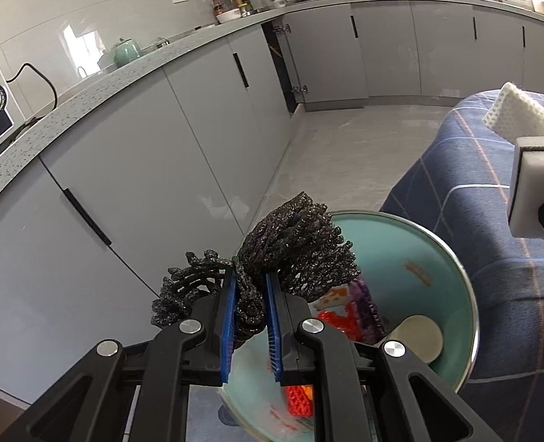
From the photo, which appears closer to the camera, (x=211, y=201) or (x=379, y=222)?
(x=379, y=222)

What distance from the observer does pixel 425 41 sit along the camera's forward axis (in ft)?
3.86

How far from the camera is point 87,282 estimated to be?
424 millimetres

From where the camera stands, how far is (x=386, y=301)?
29.7 centimetres

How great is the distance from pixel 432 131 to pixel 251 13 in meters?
1.59

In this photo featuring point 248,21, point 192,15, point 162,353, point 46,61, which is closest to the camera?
point 162,353

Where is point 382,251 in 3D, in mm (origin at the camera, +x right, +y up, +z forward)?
(119, -33, 270)

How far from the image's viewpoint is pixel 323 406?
5.0 centimetres

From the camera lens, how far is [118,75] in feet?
1.38

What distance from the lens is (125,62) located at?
922 millimetres

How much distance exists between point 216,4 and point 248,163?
1540mm

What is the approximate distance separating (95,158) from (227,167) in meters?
0.50

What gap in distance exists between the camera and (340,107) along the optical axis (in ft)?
5.69

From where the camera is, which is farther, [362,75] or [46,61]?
[362,75]

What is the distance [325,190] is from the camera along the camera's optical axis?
1.22 m

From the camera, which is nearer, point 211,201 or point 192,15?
point 211,201

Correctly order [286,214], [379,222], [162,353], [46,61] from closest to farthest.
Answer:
[162,353]
[286,214]
[379,222]
[46,61]

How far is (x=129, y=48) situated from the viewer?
89.0 centimetres

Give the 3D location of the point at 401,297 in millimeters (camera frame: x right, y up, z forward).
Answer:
(150, -88, 275)

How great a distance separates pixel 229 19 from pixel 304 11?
47.0 cm

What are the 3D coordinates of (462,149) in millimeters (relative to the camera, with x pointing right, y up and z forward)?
(231, 81, 254)

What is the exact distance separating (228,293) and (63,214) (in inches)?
17.67
